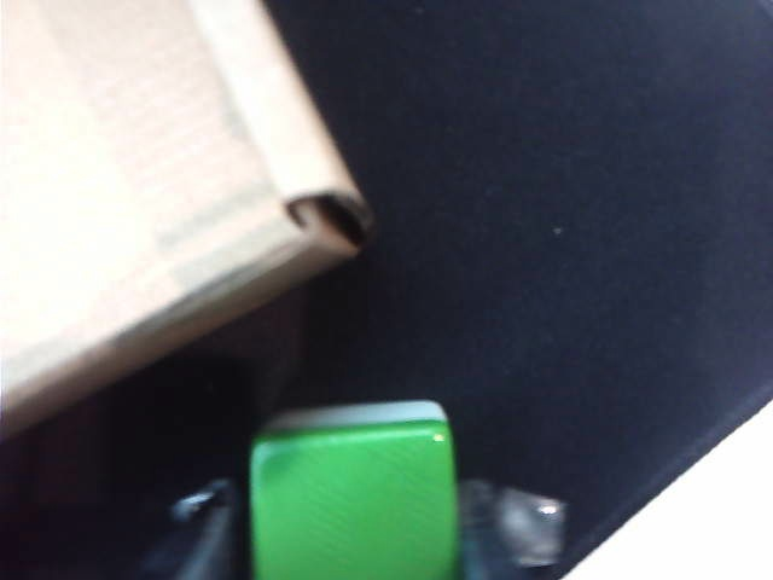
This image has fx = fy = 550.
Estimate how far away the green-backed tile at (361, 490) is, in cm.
8.6
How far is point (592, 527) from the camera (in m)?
0.11
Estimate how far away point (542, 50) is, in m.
0.11
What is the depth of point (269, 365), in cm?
10.9
